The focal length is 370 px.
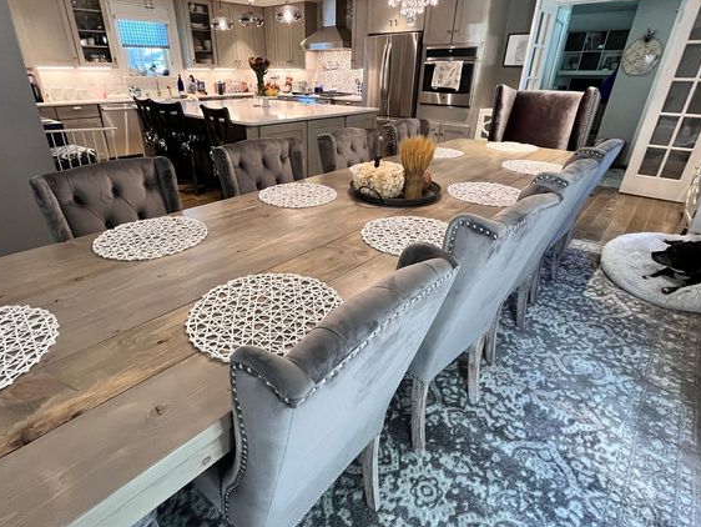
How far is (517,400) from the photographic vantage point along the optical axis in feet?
5.76

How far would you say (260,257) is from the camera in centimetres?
122

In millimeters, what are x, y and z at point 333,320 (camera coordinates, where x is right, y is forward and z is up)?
(-28, 569, -85)

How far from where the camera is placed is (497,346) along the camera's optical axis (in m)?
2.07

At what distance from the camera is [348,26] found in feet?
21.0

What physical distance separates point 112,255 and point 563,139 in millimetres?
3860

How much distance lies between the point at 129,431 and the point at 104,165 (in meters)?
1.28

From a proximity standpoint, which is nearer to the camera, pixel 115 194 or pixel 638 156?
pixel 115 194

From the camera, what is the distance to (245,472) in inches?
27.5

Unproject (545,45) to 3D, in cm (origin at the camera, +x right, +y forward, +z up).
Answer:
(229, 452, 259)

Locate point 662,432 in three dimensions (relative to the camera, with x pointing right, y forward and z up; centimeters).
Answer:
(127, 164, -69)

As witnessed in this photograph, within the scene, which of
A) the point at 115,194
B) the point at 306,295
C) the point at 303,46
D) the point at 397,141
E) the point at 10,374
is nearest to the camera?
the point at 10,374

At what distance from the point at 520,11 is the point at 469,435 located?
5.22 meters

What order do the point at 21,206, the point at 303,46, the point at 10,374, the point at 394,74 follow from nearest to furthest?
the point at 10,374 < the point at 21,206 < the point at 394,74 < the point at 303,46

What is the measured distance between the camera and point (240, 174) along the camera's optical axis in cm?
198

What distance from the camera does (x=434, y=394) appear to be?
1.77 metres

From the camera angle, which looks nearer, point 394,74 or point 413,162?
point 413,162

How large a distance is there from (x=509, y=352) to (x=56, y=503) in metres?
1.97

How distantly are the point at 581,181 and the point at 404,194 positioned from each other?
0.73m

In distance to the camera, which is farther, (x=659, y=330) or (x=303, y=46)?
(x=303, y=46)

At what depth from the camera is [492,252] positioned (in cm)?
100

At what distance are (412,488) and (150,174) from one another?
5.36 ft

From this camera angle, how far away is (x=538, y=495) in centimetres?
138
